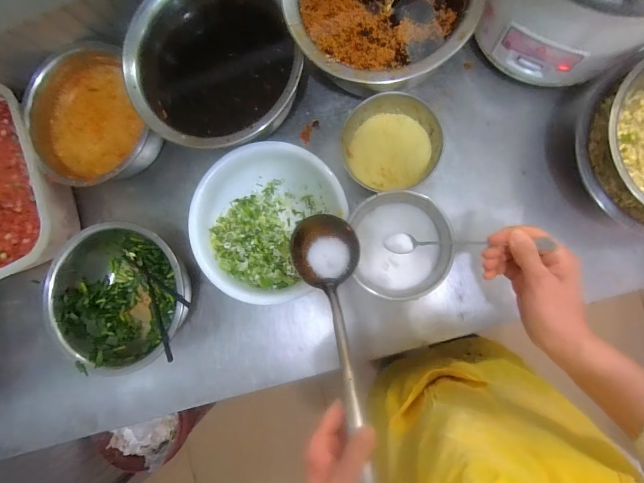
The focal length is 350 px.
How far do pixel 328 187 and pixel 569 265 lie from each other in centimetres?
32.8

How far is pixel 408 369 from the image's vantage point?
0.707m

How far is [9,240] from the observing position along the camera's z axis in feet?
2.113

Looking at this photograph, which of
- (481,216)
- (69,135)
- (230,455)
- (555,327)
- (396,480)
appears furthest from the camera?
(230,455)

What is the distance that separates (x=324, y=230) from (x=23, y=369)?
2.283 feet

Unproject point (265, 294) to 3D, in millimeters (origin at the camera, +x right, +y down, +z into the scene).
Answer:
(-90, 85, 555)

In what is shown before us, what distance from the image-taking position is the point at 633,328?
1251mm

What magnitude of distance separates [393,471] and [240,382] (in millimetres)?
286

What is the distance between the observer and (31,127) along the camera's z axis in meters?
0.603

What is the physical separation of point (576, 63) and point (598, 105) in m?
0.066

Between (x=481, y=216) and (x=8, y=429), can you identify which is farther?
(x=8, y=429)

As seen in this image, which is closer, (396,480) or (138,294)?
(396,480)

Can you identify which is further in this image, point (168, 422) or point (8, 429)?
point (168, 422)

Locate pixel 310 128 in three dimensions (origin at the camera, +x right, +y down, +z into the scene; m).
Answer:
(-0.020, -0.201, 0.616)

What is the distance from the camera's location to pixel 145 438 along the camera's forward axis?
1.074 meters

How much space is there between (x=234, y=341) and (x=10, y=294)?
461mm

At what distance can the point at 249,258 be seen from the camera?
56.2cm

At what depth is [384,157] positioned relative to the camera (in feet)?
1.864

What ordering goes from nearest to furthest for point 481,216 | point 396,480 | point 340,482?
point 340,482 < point 396,480 < point 481,216

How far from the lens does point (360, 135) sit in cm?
57.4

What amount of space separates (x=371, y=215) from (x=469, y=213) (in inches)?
6.34

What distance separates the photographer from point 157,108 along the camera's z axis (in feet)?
1.835

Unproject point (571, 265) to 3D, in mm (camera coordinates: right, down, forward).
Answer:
(260, 25, 362)
